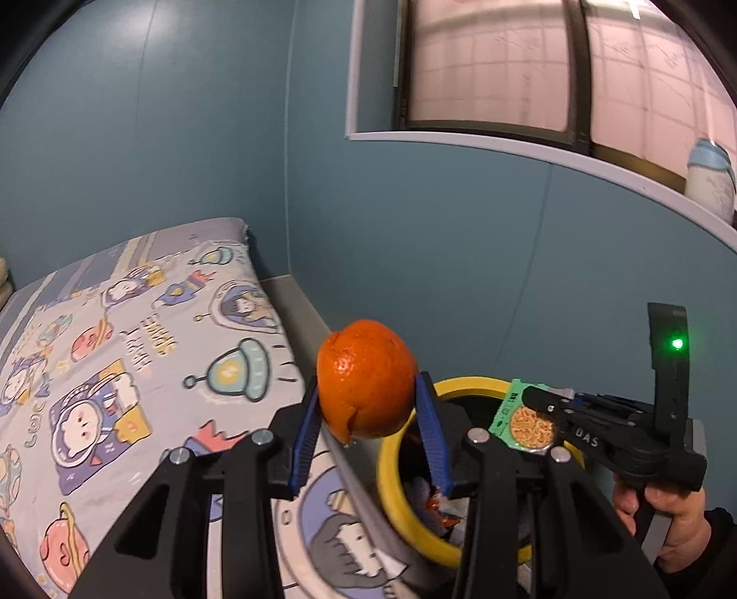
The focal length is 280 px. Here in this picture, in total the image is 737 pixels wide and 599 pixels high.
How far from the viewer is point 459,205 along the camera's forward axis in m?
0.497

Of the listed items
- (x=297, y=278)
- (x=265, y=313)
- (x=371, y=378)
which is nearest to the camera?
(x=371, y=378)

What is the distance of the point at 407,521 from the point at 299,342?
1113 millimetres

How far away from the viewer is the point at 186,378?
42.5 centimetres

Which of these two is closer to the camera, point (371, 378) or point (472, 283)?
point (371, 378)

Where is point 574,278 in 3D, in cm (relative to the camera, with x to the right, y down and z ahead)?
(30.0, -5.0, 33.1)

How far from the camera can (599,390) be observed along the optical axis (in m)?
0.313

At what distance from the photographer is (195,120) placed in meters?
1.028

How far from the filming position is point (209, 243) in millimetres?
951

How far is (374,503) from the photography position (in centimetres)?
31.2

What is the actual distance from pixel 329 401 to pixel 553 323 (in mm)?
413

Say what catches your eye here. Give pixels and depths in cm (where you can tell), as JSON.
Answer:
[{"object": "white-framed window", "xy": [530, 69]}, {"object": "blue-lidded white jar", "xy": [710, 180]}, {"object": "teal-blue wall", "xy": [184, 138], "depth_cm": 105.2}, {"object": "orange peel", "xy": [367, 380], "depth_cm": 10.6}]

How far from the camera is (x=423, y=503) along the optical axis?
385 mm

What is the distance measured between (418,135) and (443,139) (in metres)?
0.080

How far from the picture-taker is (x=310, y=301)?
5.052 ft

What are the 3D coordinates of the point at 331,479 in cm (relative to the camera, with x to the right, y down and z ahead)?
(-4.7, 21.3, 31.5)

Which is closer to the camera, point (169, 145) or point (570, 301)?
point (570, 301)

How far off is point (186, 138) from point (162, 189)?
0.302 metres
